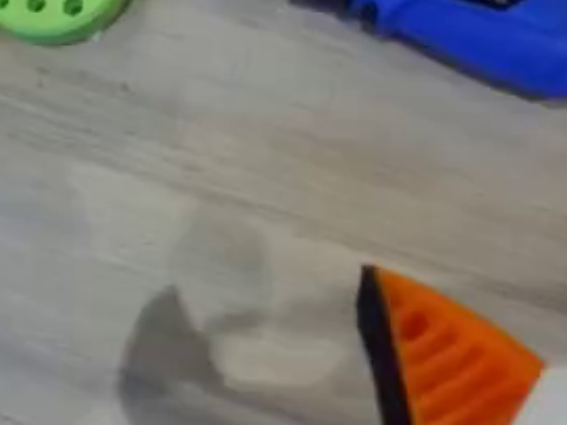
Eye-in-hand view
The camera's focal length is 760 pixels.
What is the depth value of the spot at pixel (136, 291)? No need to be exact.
38 cm
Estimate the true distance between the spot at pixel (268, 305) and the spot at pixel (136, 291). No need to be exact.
7 cm
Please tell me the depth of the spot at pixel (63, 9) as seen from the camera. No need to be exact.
37 cm
